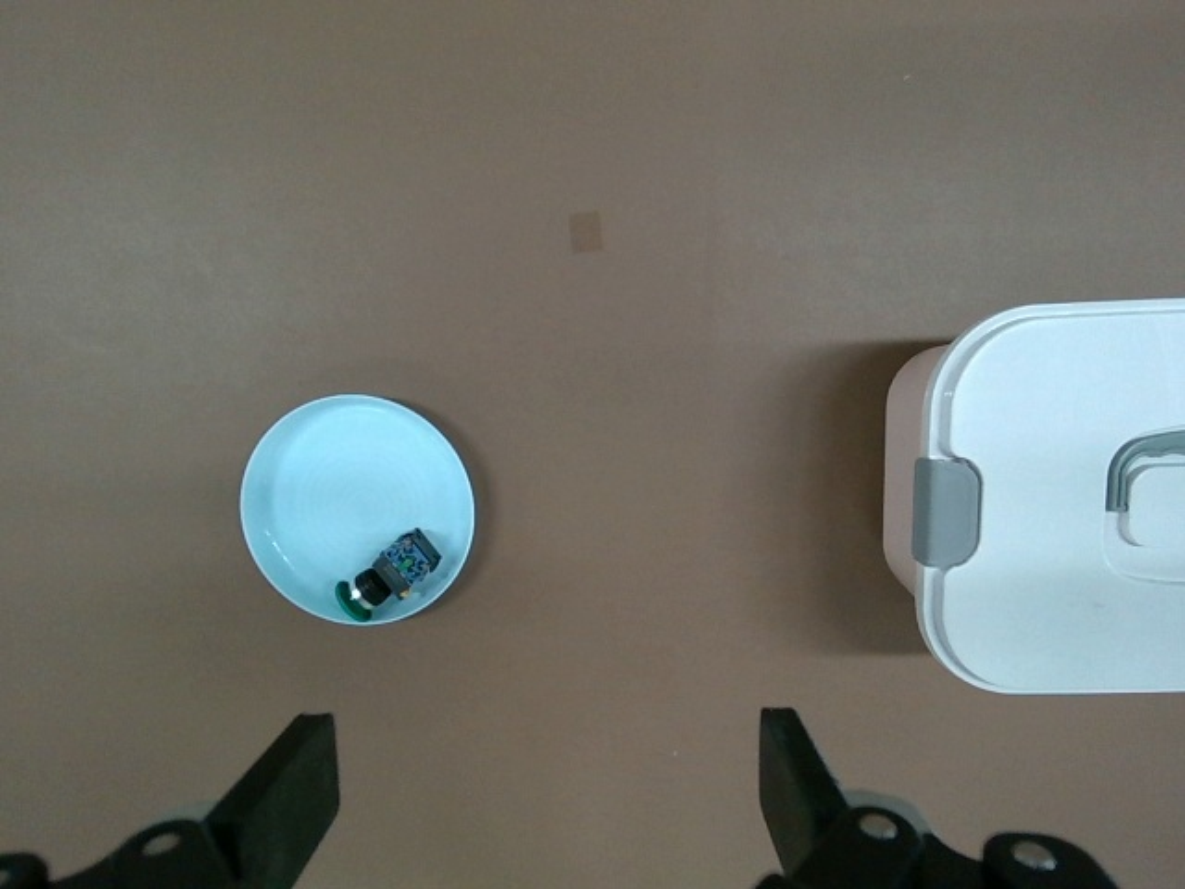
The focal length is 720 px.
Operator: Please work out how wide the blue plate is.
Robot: Roughly 7.4 in.
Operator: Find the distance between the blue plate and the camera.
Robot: Roughly 22.7 in.
